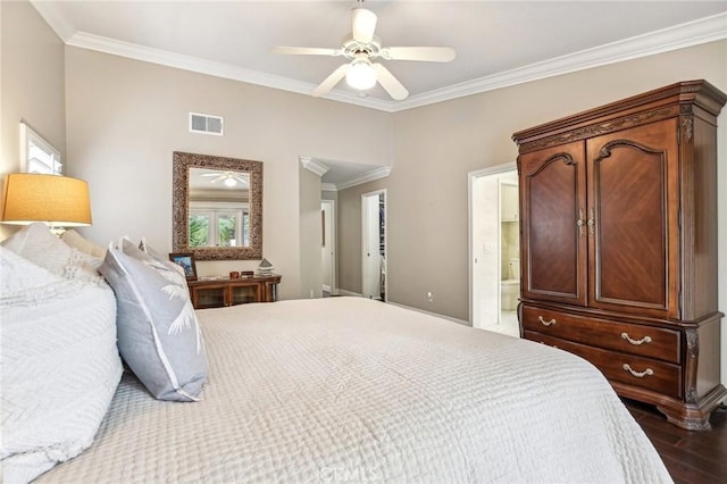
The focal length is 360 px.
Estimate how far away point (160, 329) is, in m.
0.895
